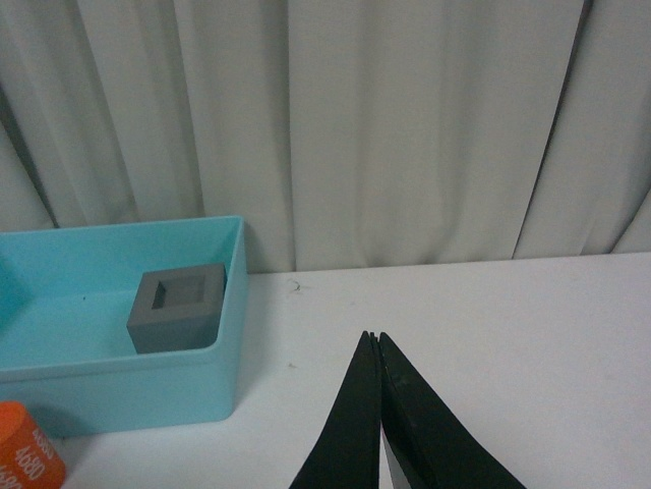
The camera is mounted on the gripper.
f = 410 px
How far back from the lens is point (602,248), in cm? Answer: Estimated at 60.9 cm.
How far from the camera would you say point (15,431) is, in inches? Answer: I'd estimate 11.4 in.
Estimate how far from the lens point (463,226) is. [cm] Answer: The camera is 56.3 cm from point (463,226).
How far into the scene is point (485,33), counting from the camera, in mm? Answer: Estimated at 420 mm.
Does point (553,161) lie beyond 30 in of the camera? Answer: No
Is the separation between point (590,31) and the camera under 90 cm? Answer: Yes
